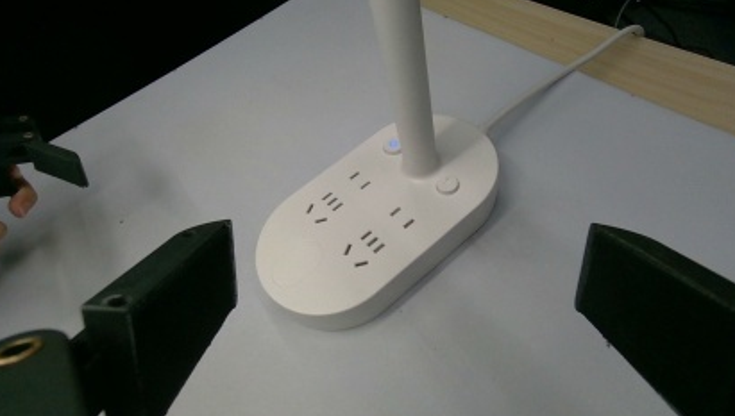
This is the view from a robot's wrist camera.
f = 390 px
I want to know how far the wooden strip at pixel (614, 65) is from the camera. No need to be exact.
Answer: 33 cm
